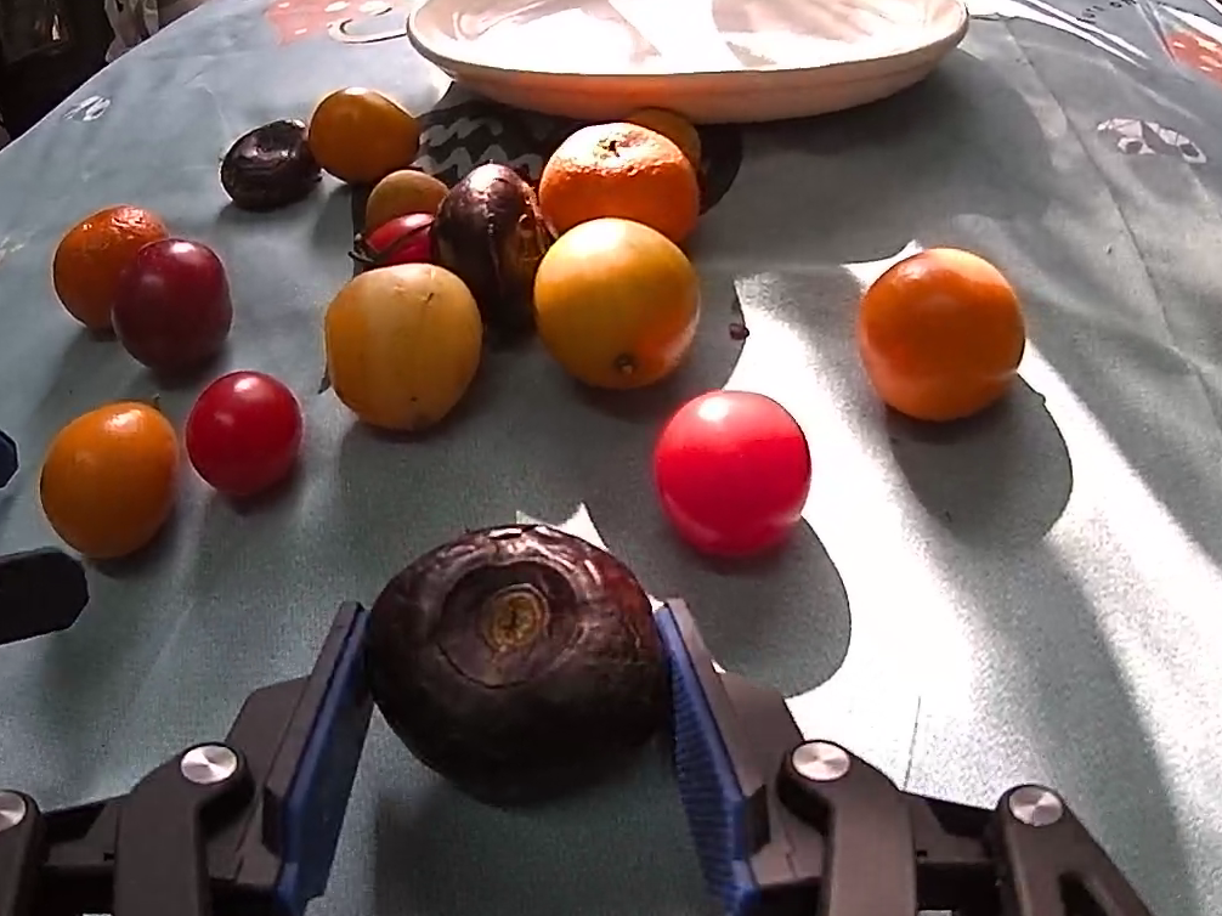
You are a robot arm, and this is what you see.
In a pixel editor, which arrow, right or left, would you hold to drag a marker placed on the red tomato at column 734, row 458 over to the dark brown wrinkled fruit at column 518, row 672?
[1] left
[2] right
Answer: 1
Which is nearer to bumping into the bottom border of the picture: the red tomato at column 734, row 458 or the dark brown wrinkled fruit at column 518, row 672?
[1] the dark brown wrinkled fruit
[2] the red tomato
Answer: 1
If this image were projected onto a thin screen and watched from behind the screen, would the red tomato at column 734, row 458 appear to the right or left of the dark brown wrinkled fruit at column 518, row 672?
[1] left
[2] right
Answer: 1
